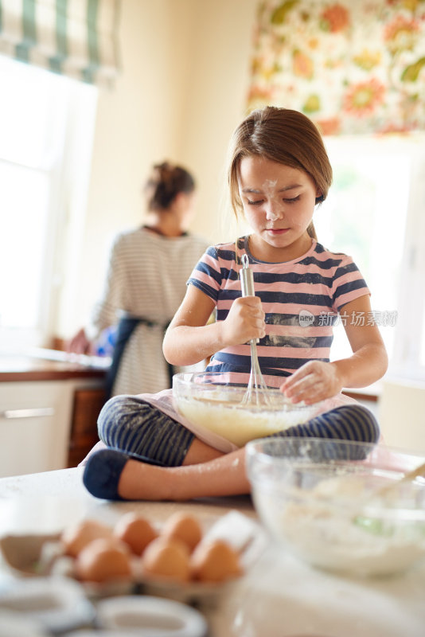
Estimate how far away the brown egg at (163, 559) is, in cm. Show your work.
Endpoints: (141, 559), (190, 559)
Real span ≈ 3.5 cm
Span in the image = 190 - 141 = 49 px
Focal length ≈ 680 px
Depth = focal length × real span / span in the image = 680 × 3.5 / 49 = 48.6 cm
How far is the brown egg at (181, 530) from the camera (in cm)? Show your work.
Endpoints: (167, 520), (201, 539)
Real span ≈ 3.2 cm
Span in the image = √((201 - 167)² + (539 - 520)²) = 39 px
Depth = focal length × real span / span in the image = 680 × 3.2 / 39 = 55.8 cm
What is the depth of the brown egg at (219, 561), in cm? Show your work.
Endpoints: (190, 561), (240, 561)
Real span ≈ 3.7 cm
Span in the image = 240 - 190 = 50 px
Depth = focal length × real span / span in the image = 680 × 3.7 / 50 = 50.3 cm
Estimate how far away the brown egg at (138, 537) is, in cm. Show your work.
Endpoints: (121, 517), (148, 544)
Real span ≈ 3.2 cm
Span in the image = √((148 - 121)² + (544 - 517)²) = 38 px
Depth = focal length × real span / span in the image = 680 × 3.2 / 38 = 57.3 cm
